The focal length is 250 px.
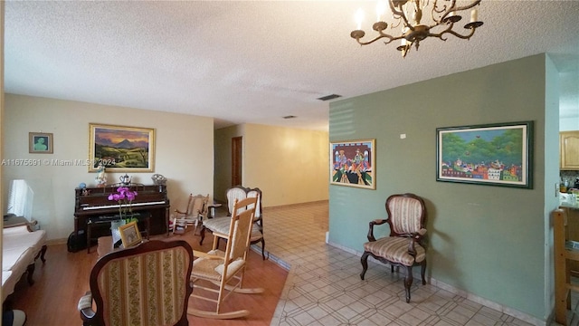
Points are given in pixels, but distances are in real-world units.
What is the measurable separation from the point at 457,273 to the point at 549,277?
73cm

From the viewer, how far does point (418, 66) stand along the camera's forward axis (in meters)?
2.66

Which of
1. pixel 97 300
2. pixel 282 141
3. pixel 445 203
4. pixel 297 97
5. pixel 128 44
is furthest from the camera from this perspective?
pixel 282 141

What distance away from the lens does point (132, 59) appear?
2523mm

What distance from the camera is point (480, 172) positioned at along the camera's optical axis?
2635mm

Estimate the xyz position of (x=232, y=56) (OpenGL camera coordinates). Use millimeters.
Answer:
(-540, 1015, -2434)

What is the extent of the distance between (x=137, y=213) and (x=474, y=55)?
514 centimetres

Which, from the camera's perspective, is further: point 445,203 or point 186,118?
point 186,118

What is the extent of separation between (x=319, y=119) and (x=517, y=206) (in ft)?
13.6

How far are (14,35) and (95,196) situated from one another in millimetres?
2862

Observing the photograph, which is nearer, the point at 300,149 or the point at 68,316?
the point at 68,316

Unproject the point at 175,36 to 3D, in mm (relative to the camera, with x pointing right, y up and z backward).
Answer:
(-917, 1019, -2057)

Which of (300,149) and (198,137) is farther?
(300,149)

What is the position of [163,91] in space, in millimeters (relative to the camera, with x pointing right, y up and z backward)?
(-1837, 1034, -3709)

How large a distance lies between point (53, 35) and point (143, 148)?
3.19 metres

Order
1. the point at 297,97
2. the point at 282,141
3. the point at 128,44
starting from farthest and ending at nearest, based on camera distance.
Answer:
the point at 282,141 → the point at 297,97 → the point at 128,44

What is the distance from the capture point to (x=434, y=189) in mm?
2996

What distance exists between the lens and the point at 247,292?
108 inches

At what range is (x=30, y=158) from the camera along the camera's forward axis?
13.4 feet

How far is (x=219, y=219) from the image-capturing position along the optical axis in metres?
3.96

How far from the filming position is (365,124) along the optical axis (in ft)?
12.4

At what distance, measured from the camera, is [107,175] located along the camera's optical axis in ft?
15.2

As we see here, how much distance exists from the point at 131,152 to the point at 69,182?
1054mm
